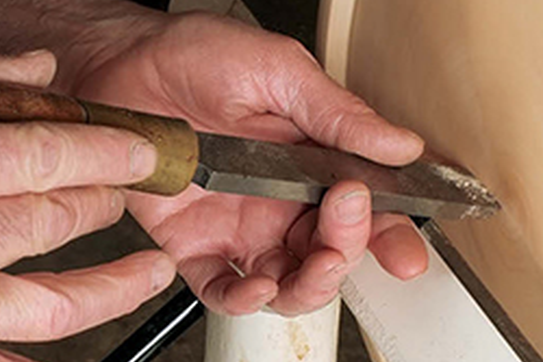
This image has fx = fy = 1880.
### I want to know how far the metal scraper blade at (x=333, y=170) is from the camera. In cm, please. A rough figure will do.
62

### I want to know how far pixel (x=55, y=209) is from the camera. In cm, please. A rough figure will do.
55

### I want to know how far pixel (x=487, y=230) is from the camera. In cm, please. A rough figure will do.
64

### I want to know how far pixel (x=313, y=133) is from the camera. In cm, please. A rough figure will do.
66

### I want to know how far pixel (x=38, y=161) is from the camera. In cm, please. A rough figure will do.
53

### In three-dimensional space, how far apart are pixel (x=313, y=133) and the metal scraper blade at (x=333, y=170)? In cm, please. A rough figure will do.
4

